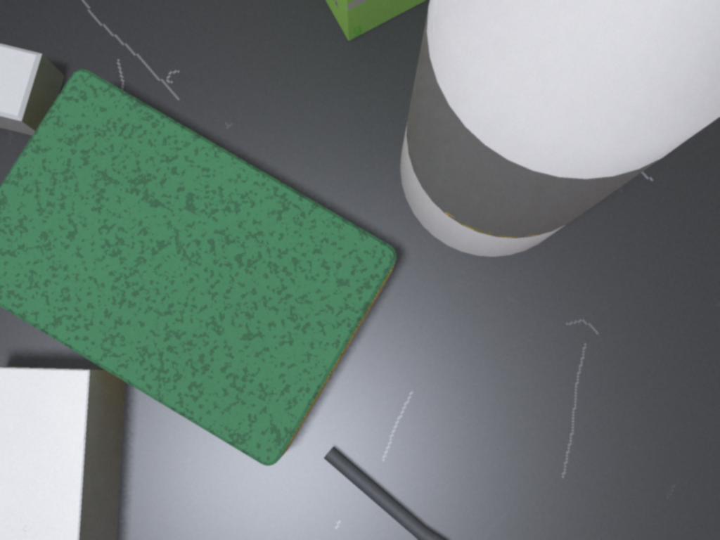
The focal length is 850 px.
I want to know how far the point at (66, 332) is from the sponge at (182, 266). No need to be exact. Reply in plain English.
Answer:
approx 0.04m
I want to know how far the point at (112, 111) is from the point at (300, 216). No need to be exact. Reply in plain English.
Answer:
approx 0.06m
I want to know how far the point at (249, 195) is from the point at (88, 193). No need to be exact. Reply in plain English.
Answer:
approx 0.05m
